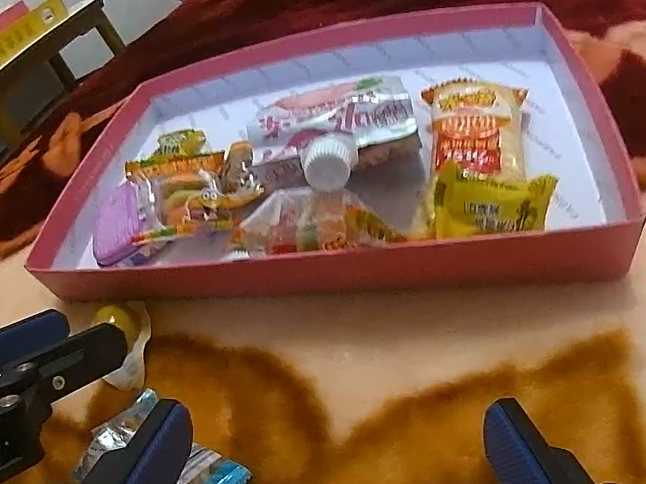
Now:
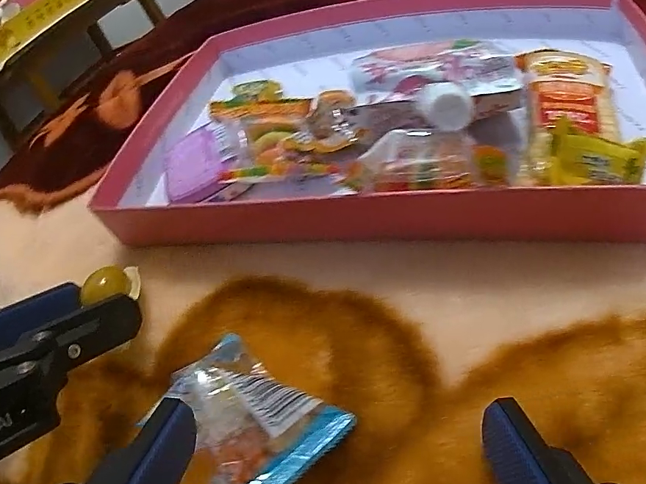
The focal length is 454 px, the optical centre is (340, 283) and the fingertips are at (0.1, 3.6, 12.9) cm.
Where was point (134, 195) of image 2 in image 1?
[68, 253]
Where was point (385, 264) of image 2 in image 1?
[284, 320]
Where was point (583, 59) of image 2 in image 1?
[493, 89]
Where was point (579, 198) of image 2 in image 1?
[464, 251]
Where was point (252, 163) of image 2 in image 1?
[161, 224]
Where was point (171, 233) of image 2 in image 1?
[97, 291]
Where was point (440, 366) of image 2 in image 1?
[329, 421]
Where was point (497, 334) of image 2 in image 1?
[385, 389]
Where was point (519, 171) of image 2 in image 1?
[415, 218]
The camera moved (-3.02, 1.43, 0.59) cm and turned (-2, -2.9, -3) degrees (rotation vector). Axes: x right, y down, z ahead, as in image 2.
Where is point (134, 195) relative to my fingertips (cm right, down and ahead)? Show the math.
Same point in image 1: (68, 253)
Lens distortion: too large to triangulate
Estimated depth ≈ 23.1 cm
Right of the camera ≈ -11.5 cm
Down from the camera ≈ -4.9 cm
From the fingertips = (right, down, depth) − fingertips = (-11.5, -4.9, 23.1) − (0.1, 3.6, 12.9) = (-11.6, -8.5, 10.2) cm
Between the fingers? no
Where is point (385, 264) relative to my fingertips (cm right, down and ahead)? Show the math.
Same point in image 1: (284, 320)
Lens distortion: small
Without the rotation = (284, 320) rotated by (2, 2.9, 3) degrees = (306, 302)
Parallax in x = 306 − 385 = -79 px
Pixels from centre = 306 − 340 = -34 px
Depth = (focal length × move right − pixels from centre × move ahead) ÷ parallax = (454 × (-3.02) − (-34) × 0.59) ÷ (-79) = (-1371.08 − (-20.06)) ÷ (-79) = -1351.02 ÷ (-79) = 17.1 cm
Right of the camera = (x − centre x) × depth ÷ focal length = (385 − 340) × 17.1 ÷ 454 = 1.7 cm
Down from the camera = (y − centre y) × depth ÷ focal length = (264 − 283) × 17.1 ÷ 454 = -0.7 cm
From the fingertips = (right, down, depth) − fingertips = (1.7, -0.7, 17.1) − (0.1, 3.6, 12.9) = (1.6, -4.3, 4.2) cm
Between the fingers? no
